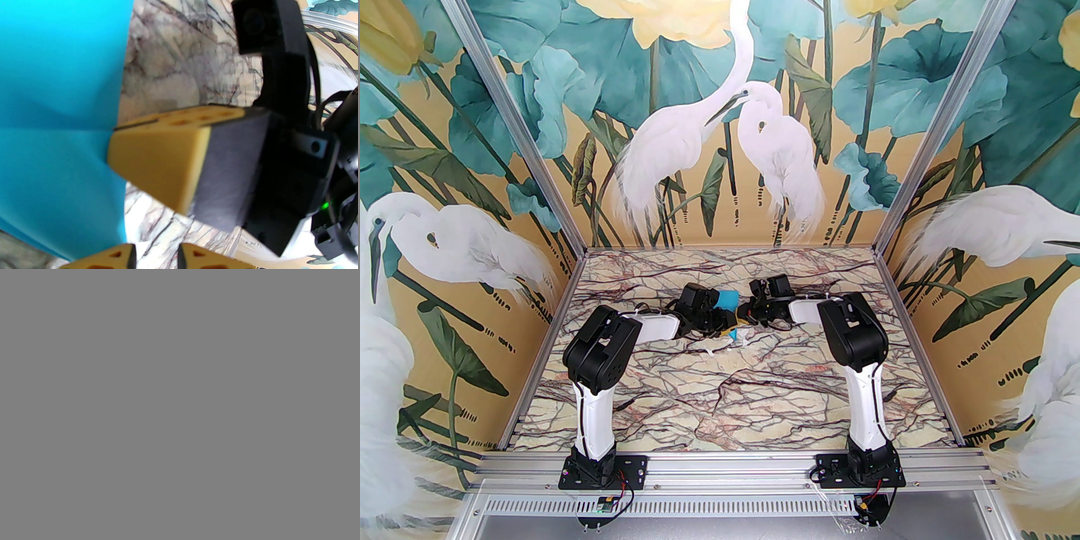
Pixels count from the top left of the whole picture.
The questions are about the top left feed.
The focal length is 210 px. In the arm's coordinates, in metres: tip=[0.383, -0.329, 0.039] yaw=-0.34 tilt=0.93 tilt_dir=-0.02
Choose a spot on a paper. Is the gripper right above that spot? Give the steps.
Paper: pixel (44, 118)
Where the gripper would land: (110, 226)
Error right in the image ≈ -0.030 m
Error up in the image ≈ 0.059 m
Image right, in the arm's axes = (cos(yaw), sin(yaw)) = (cos(-0.34), sin(-0.34)) = (0.943, -0.333)
Image up, in the arm's axes = (-sin(yaw), cos(yaw)) = (0.333, 0.943)
Move = error right × image right + error up × image up = -0.030 × (0.943, -0.333) + 0.059 × (0.333, 0.943) = (-0.009, 0.066) m
New position = tip + move = (0.383, -0.329) + (-0.009, 0.066) = (0.374, -0.263) m
Distance to move = √((-0.009)² + 0.066²) = 0.067 m
Lined up (within 0.02 m)? 0.067 ≥ 0.02, so no
